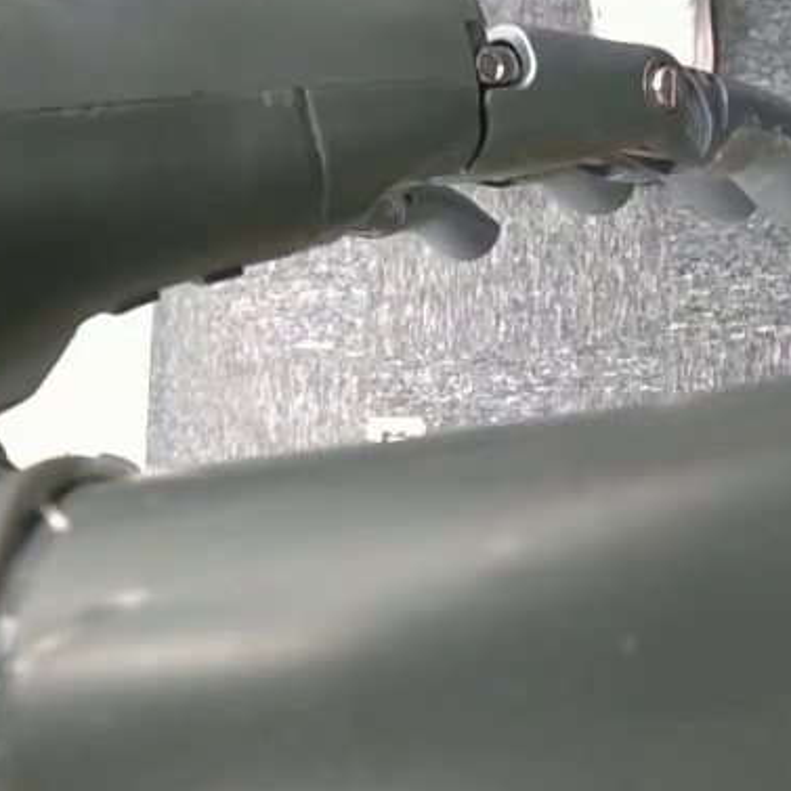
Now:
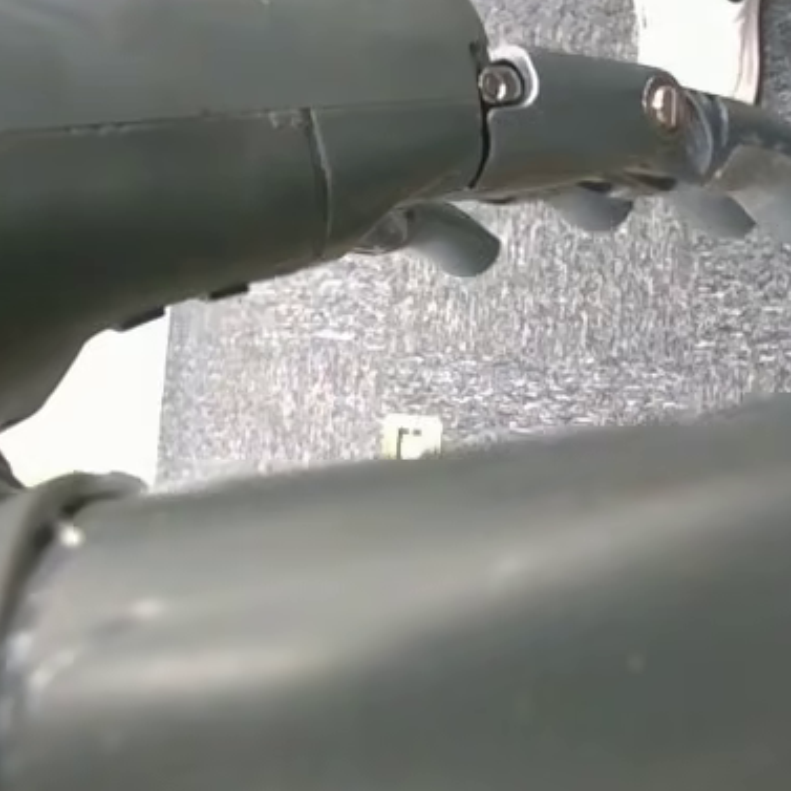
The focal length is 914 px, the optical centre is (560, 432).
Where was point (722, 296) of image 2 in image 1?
[691, 278]
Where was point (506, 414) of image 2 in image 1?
[487, 410]
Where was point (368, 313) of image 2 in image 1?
[347, 321]
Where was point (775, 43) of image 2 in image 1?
[728, 28]
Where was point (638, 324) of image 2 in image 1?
[611, 311]
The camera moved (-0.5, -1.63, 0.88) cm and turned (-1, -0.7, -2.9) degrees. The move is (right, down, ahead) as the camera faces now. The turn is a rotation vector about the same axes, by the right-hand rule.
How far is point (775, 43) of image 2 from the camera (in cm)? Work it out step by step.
In image 1: (728, 28)
Lens distortion: small
Without the rotation = (728, 28) rotated by (1, 0.7, 2.9) degrees = (762, 17)
Disparity in y = 17 - 43 = -26 px
Pixels from centre = 17 - 432 = -415 px
Depth = (focal length * move down - pixels from centre * move ahead) / disparity = (914 * (-1.63) - (-415) * 0.88) / (-26) = (-1489.82 - (-365.2)) / (-26) = -1124.62 / (-26) = 43.3 cm
